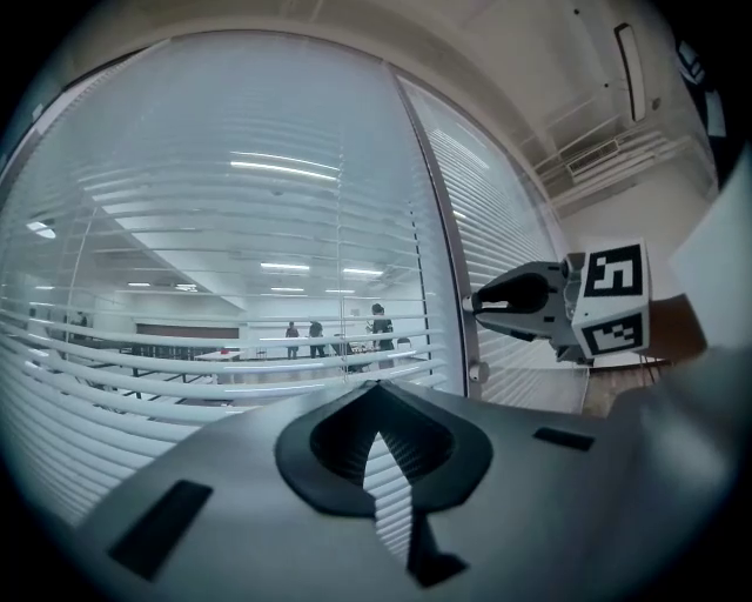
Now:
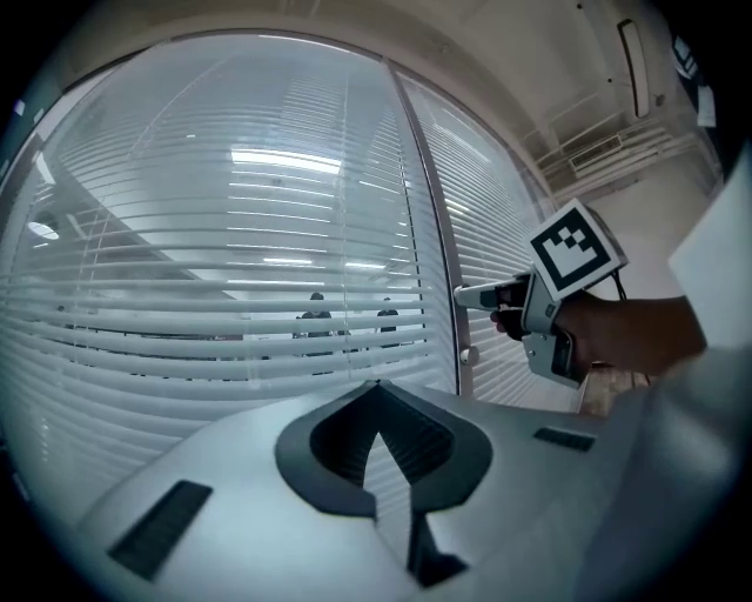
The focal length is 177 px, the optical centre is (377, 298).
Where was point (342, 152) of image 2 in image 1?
[342, 157]
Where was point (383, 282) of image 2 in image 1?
[387, 289]
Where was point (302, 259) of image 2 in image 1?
[300, 264]
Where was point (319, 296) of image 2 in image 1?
moved
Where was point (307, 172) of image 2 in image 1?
[307, 176]
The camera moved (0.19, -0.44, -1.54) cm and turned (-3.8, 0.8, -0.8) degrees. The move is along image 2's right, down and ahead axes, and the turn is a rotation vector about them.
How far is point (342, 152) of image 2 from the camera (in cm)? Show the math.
In image 1: (342, 157)
Lens distortion: too large to triangulate
Depth by eye ≈ 22.9 cm
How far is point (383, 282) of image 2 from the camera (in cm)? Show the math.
In image 1: (387, 289)
Lens distortion: small
Without the rotation = (387, 289) rotated by (3.8, -0.8, 0.8) degrees = (385, 277)
Parallax in y = 277 − 282 = -5 px, too small to triangulate
Depth by eye ≈ 23.1 cm
